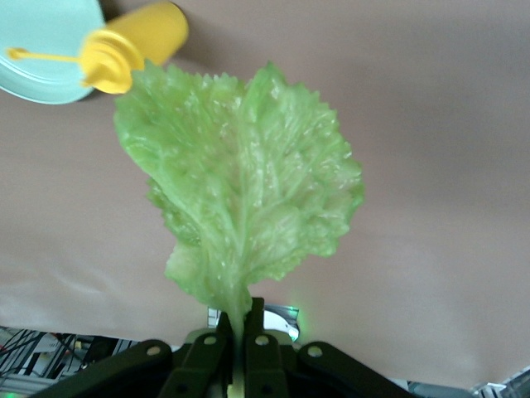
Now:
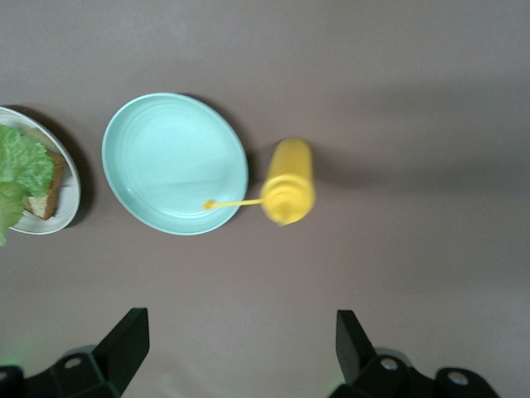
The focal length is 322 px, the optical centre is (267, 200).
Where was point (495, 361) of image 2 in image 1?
[353, 272]
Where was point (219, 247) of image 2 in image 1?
[88, 125]
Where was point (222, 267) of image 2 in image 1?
[93, 149]
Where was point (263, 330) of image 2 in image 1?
[142, 221]
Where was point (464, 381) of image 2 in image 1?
on the gripper
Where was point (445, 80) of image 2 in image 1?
out of view
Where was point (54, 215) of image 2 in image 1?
out of view
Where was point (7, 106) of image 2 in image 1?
out of view
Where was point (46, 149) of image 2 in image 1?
out of view
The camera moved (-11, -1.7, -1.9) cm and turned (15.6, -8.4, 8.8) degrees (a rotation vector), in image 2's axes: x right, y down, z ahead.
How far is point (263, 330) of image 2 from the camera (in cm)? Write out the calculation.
Match in image 1: (142, 221)
Lens distortion: small
Corrected for the turn = (142, 221) rotated by (-15.6, 8.4, -8.8) degrees = (199, 326)
Parallax in x = 199 − 263 = -64 px
Pixels from centre = 199 − 267 = -68 px
Depth = (focal length × move right − pixels from centre × move ahead) ÷ parallax = (322 × (-11) − (-68) × (-1.9)) ÷ (-64) = (-3542 − 129.2) ÷ (-64) = -3671.2 ÷ (-64) = 57.4 cm
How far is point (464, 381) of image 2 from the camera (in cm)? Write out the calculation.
Match in image 1: it moves with the camera, so can't triangulate
Depth by eye ≈ 9.2 cm
